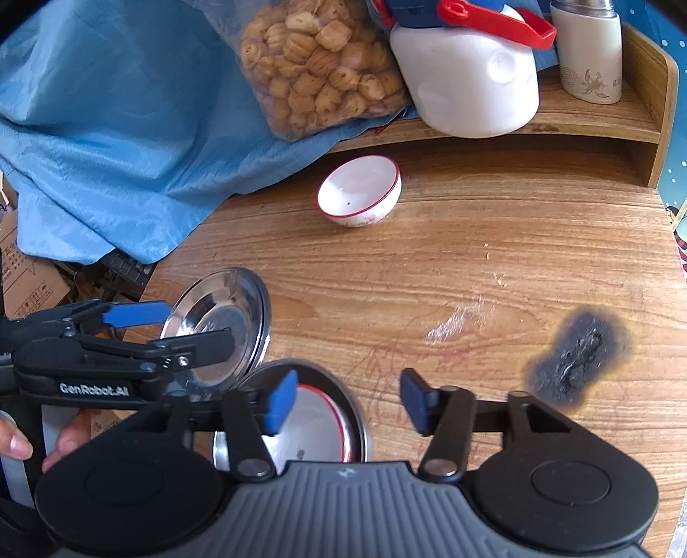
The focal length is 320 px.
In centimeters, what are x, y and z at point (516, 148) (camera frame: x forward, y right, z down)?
(28.4, 18.4, -16.3)

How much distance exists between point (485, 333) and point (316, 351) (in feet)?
0.466

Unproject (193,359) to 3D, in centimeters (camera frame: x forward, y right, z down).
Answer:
(15.4, -8.3, 3.3)

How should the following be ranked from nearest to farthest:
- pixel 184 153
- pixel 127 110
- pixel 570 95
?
pixel 570 95
pixel 127 110
pixel 184 153

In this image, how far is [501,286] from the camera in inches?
8.98

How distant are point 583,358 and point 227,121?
50.5cm

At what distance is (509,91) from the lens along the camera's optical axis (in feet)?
0.558

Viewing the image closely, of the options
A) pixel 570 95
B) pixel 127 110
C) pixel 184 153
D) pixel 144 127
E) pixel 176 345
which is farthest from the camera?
pixel 184 153

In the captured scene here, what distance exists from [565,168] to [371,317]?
249 millimetres

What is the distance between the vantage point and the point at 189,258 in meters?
0.450

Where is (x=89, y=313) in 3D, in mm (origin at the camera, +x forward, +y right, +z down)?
(172, -185, 12)

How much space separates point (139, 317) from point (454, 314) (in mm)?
253

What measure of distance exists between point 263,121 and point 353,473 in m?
0.440

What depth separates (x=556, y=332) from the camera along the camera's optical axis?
7.55 inches

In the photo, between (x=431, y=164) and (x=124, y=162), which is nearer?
(x=431, y=164)

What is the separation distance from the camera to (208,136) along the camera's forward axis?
0.416m

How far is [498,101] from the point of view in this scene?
0.585 feet

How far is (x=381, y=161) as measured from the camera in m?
0.307

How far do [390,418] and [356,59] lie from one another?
0.300 meters

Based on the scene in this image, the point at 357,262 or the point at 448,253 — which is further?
the point at 357,262

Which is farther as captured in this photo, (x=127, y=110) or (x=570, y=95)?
(x=127, y=110)

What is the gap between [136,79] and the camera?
265 millimetres

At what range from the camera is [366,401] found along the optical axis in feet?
0.765
